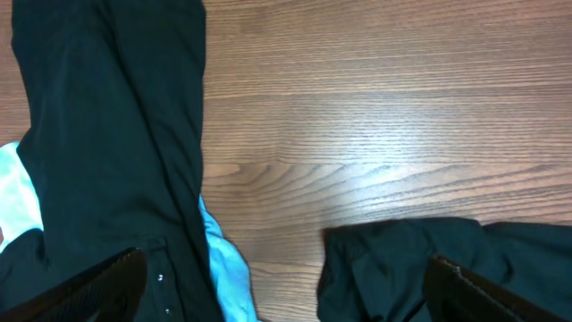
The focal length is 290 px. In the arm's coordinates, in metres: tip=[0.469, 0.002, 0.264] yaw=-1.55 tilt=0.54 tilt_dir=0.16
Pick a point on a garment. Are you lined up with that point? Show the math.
Garment: at (21, 219)
Spot straight below the gripper: (304, 206)
Error right in the image: about -0.362 m
Error up in the image: about -0.021 m
Image right, in the arm's axes = (cos(yaw), sin(yaw)) = (cos(-1.55), sin(-1.55)) = (0.021, -1.000)
Image up, in the arm's axes = (-sin(yaw), cos(yaw)) = (1.000, 0.021)
Move = error right * image right + error up * image up = -0.362 * (0.021, -1.000) + (-0.021) * (1.000, 0.021) = (-0.029, 0.362) m
Goal = tip + move = (0.469, 0.002) + (-0.029, 0.362) = (0.440, 0.364) m
Length of the move = sqrt((-0.029)^2 + 0.362^2) = 0.363 m
Lined up (within 0.02 m)? 0.363 >= 0.02, so no
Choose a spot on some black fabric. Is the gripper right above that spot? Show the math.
Black fabric: at (110, 53)
Spot straight below the gripper: (304, 206)
Error right in the image: about -0.249 m
Error up in the image: about 0.193 m
Image right, in the arm's axes = (cos(yaw), sin(yaw)) = (cos(-1.55), sin(-1.55)) = (0.021, -1.000)
Image up, in the arm's axes = (-sin(yaw), cos(yaw)) = (1.000, 0.021)
Move = error right * image right + error up * image up = -0.249 * (0.021, -1.000) + 0.193 * (1.000, 0.021) = (0.188, 0.253) m
Goal = tip + move = (0.469, 0.002) + (0.188, 0.253) = (0.657, 0.255) m
Length of the move = sqrt(0.188^2 + 0.253^2) = 0.315 m
Lined up (within 0.02 m)? 0.315 >= 0.02, so no
